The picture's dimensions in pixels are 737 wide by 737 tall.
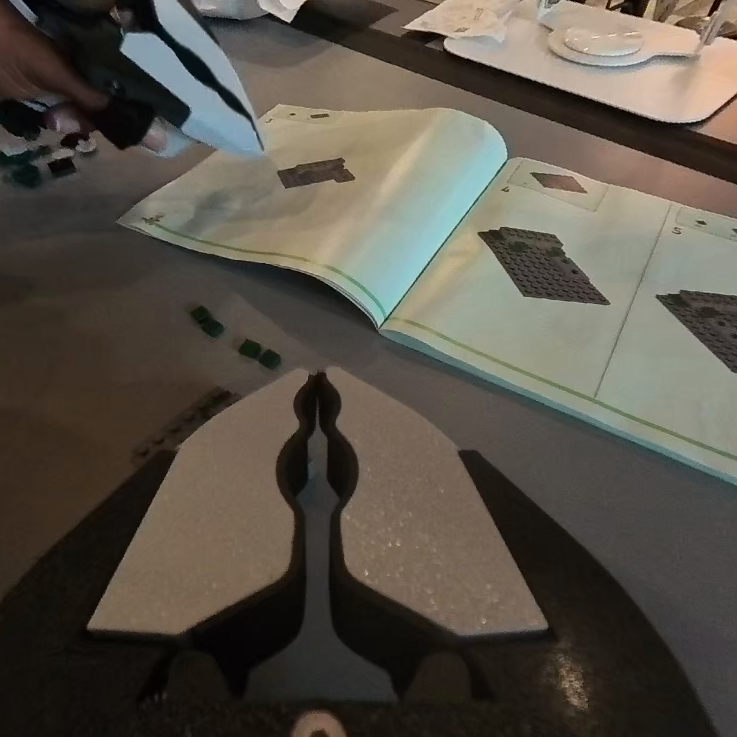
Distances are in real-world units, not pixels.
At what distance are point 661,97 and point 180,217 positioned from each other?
0.36 meters

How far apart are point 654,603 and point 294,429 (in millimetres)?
148

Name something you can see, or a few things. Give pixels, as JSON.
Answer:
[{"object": "dark narrow plate", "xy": [192, 415]}]

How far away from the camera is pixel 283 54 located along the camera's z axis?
0.46m

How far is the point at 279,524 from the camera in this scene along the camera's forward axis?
77 millimetres

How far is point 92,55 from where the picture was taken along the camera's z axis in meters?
0.22

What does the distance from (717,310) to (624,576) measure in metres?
0.15

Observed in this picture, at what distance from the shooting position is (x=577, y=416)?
0.22 metres

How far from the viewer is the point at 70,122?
26.9cm

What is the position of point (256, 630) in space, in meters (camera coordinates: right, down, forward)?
(-0.016, 0.038, 0.065)

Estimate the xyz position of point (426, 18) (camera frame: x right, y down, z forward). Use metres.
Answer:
(0.049, -0.329, 0.500)

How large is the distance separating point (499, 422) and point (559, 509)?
0.04 meters

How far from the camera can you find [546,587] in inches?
2.77

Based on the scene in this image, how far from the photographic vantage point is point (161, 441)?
7.84 inches

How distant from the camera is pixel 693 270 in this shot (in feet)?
0.91
